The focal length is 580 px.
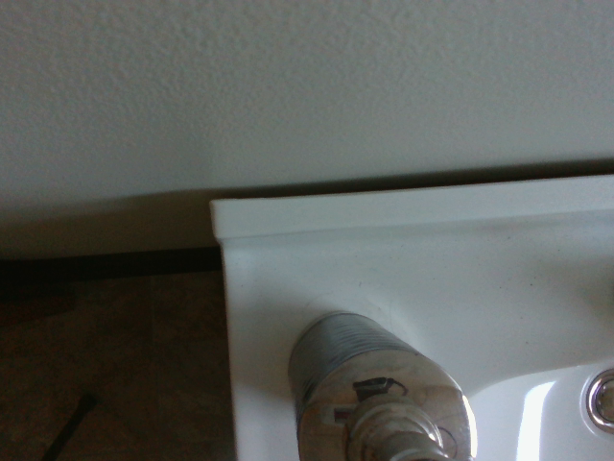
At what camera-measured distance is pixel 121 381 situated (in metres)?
1.296

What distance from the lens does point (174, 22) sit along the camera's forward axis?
10.3 centimetres

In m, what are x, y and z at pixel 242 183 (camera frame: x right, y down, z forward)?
(-0.034, -0.021, 0.296)

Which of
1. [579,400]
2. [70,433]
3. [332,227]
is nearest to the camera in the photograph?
[332,227]

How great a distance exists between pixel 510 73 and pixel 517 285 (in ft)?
0.803

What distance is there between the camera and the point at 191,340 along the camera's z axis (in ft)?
4.288

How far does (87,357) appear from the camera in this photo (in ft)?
4.253

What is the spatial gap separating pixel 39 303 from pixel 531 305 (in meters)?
0.971

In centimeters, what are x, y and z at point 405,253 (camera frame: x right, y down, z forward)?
(6.0, 1.7, 36.1)

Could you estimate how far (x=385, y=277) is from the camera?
0.362 meters

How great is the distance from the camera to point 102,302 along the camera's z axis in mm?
1305

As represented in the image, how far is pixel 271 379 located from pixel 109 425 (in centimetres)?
107.6

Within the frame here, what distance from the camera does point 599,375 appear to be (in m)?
0.495

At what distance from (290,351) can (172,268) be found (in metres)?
0.997

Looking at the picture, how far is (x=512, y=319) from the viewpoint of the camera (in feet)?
1.192

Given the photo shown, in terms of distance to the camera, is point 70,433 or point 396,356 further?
point 70,433

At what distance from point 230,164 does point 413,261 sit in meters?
0.163

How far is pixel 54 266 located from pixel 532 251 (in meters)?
1.125

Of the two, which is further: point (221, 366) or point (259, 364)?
point (221, 366)

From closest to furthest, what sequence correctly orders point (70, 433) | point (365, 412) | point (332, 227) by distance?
point (365, 412)
point (332, 227)
point (70, 433)

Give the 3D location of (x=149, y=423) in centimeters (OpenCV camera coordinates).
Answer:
(-35.1, 43.7, 129.3)

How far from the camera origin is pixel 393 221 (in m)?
0.310
